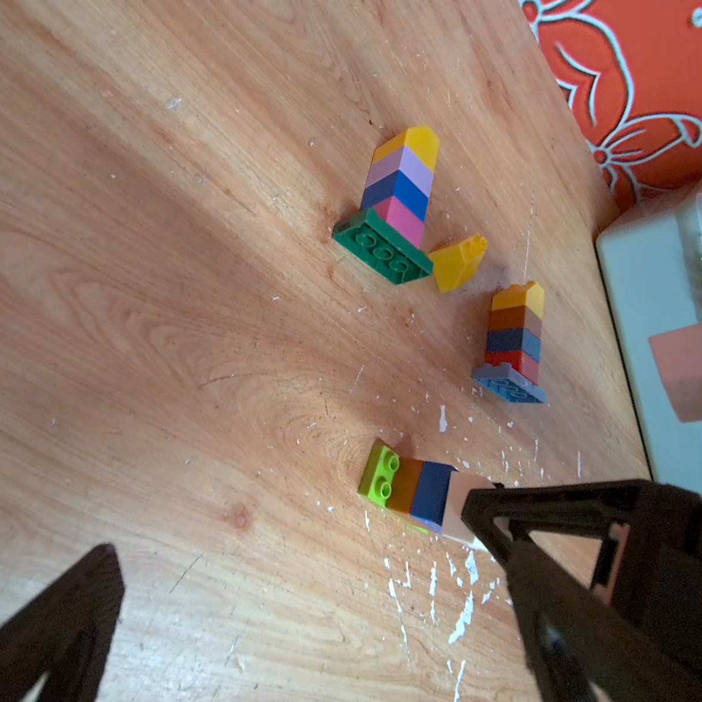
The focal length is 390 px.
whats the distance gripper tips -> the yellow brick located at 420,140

About 257 mm

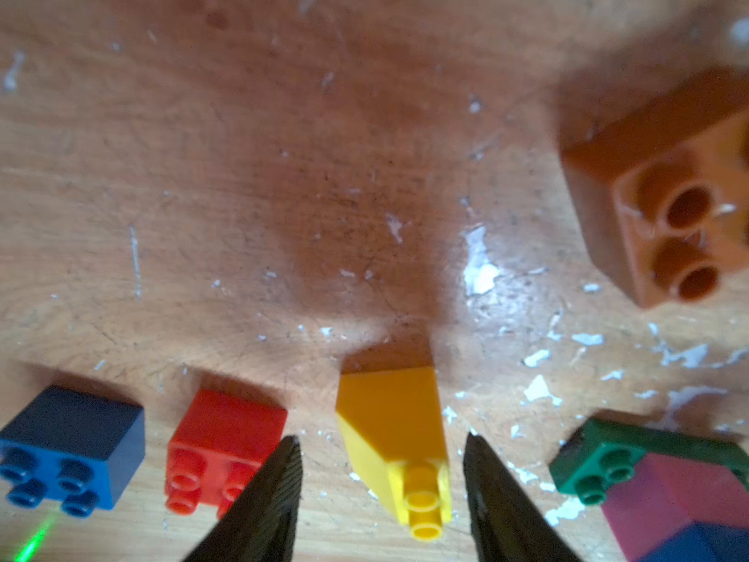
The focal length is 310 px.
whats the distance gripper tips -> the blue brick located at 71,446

About 98 mm

